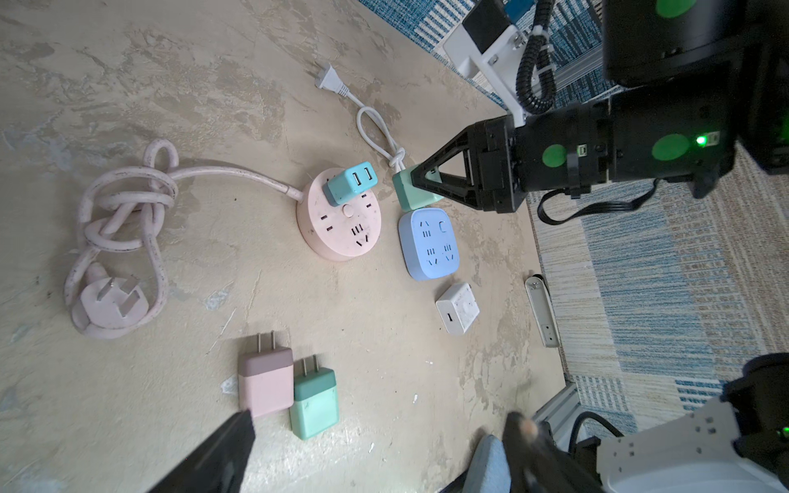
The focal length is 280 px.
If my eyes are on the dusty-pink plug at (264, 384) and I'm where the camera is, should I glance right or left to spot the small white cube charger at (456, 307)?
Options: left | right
right
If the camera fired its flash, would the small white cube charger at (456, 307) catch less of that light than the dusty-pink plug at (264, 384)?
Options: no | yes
yes
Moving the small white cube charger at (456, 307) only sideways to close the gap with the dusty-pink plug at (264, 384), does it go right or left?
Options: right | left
left
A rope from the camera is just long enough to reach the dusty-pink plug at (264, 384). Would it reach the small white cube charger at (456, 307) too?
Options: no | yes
no
